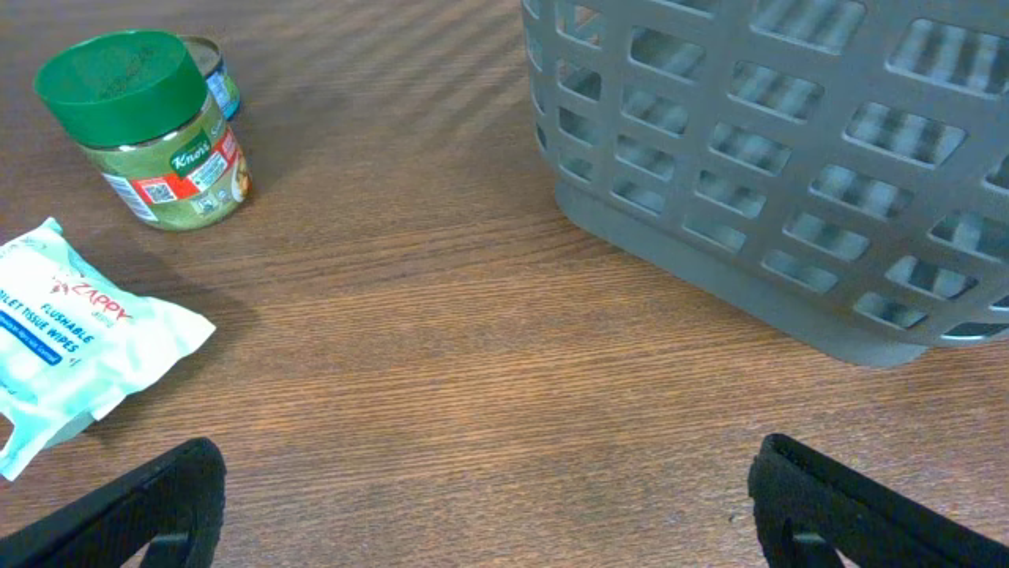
Wider than 5 cm? I mean the container at 120,87. Return a boolean.

True

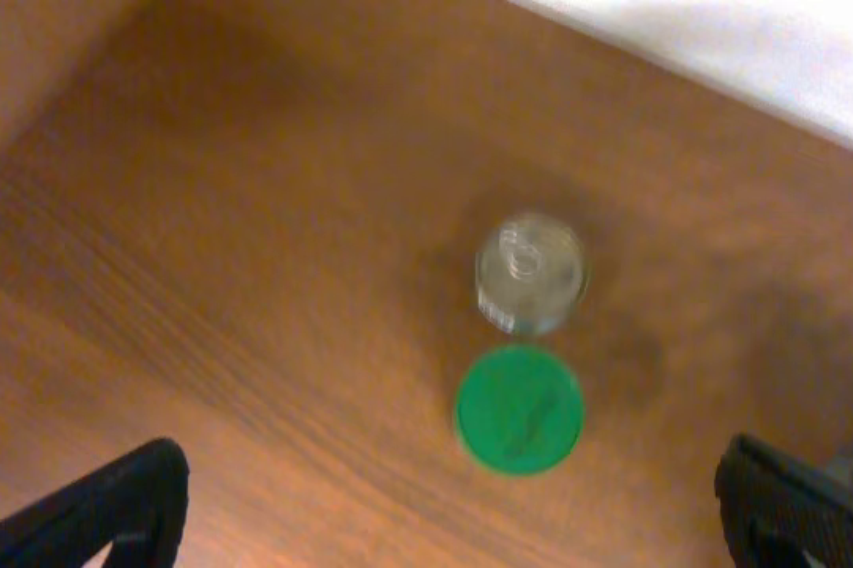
Wider than 3.1 cm? I mean the green lid. Return a boolean.

True

